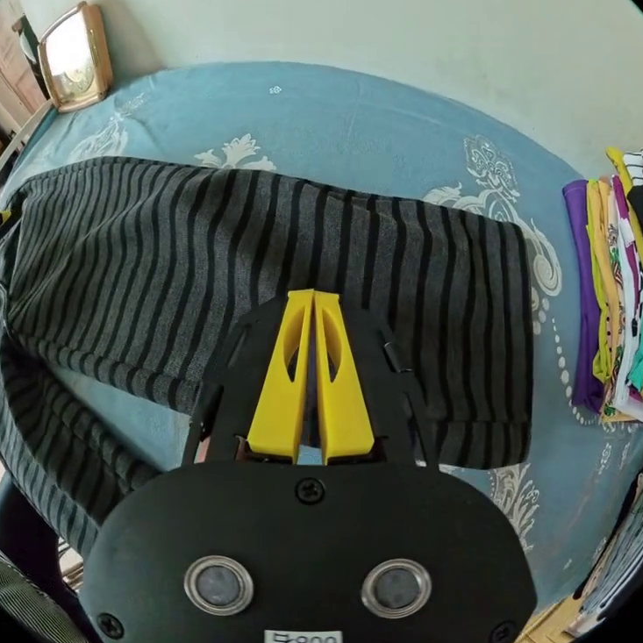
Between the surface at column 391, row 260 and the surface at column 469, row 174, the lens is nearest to the surface at column 391, row 260.
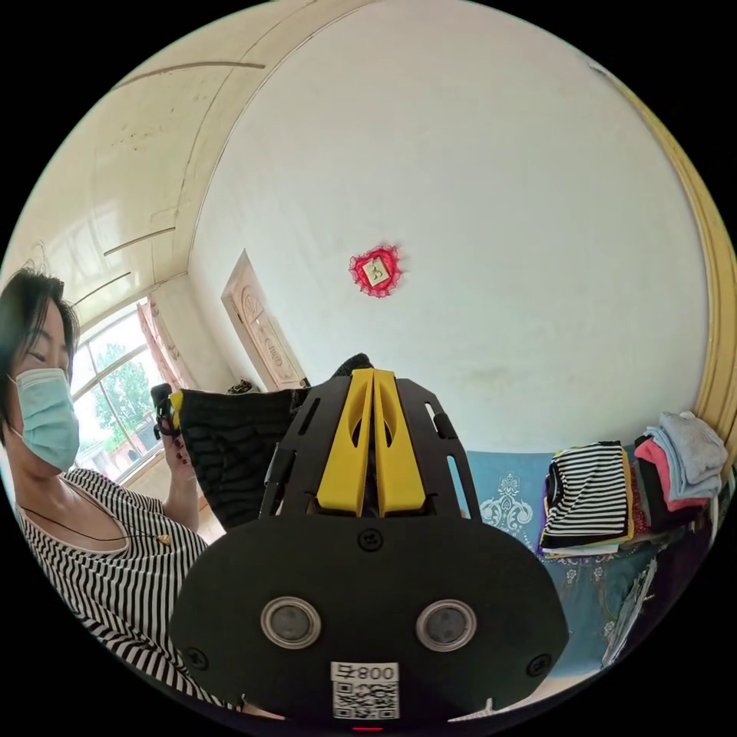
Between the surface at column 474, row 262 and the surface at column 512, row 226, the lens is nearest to the surface at column 512, row 226.
